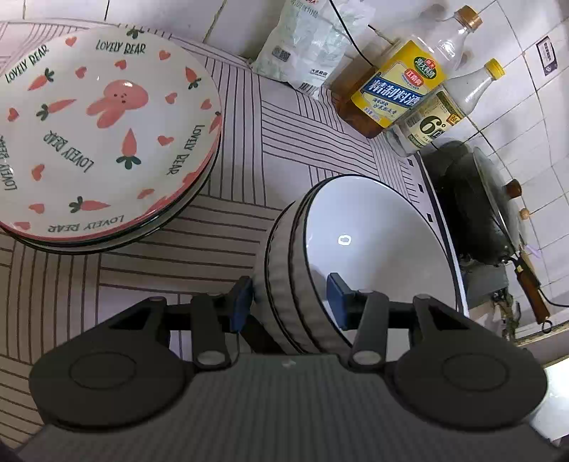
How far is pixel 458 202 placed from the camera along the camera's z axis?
1.470 ft

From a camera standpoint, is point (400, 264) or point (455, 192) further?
point (455, 192)

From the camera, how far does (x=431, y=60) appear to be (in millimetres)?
255

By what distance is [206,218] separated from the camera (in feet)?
0.639

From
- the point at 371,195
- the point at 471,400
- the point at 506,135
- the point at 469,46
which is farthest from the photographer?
the point at 506,135

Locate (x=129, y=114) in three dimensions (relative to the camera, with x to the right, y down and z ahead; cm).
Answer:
(-12.0, -8.1, 16.5)

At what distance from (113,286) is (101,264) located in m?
0.017

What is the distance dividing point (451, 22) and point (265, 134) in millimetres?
291

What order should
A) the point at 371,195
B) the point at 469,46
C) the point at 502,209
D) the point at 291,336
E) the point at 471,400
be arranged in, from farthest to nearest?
the point at 502,209 > the point at 469,46 > the point at 371,195 > the point at 291,336 > the point at 471,400

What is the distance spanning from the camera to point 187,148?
0.169 meters

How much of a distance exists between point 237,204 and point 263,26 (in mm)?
249

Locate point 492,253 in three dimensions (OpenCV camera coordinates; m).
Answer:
(0.419, 0.066, 0.418)

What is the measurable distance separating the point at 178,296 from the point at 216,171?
107 mm

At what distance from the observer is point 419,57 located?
25.7 cm

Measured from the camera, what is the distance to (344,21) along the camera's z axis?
248 millimetres

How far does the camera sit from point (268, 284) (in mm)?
123

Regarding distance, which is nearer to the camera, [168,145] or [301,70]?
[168,145]

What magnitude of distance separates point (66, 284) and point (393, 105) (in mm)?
408

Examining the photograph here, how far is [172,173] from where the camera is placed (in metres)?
0.154

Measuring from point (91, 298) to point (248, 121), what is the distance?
0.216 metres

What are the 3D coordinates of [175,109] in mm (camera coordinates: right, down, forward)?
(-88, -88, 184)

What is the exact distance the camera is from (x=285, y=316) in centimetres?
11.3

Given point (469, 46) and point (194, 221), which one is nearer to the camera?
point (194, 221)
